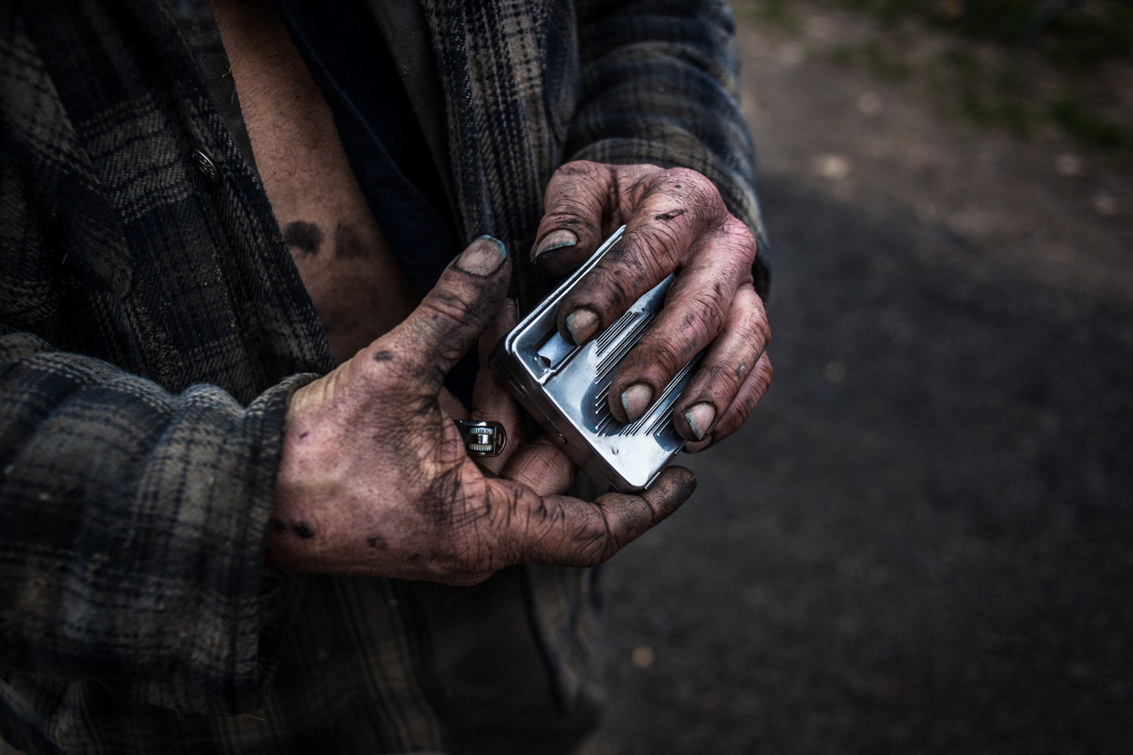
the metal object held in hand seen at (587, 387) width, estimated ... 0.083 metres
camera range to the metal object held in hand seen at (587, 387) ... 0.333 metres
